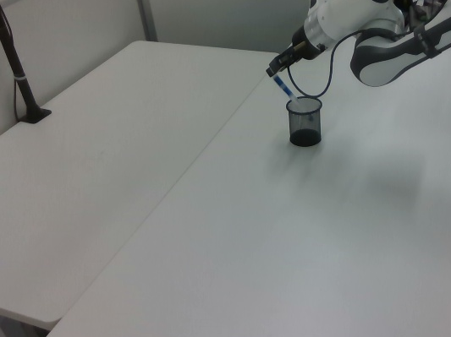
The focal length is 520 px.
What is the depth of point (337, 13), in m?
1.024
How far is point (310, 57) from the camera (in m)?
1.152
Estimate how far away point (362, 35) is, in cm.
104.9
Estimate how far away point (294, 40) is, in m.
1.144
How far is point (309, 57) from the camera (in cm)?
115.5
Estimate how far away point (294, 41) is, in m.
1.147
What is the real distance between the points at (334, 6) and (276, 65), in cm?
21.1
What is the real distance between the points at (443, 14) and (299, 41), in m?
0.320
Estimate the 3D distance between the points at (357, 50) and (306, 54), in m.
0.142
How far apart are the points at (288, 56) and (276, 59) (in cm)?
2.8
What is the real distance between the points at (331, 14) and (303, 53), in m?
0.130
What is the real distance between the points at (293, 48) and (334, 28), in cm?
12.9
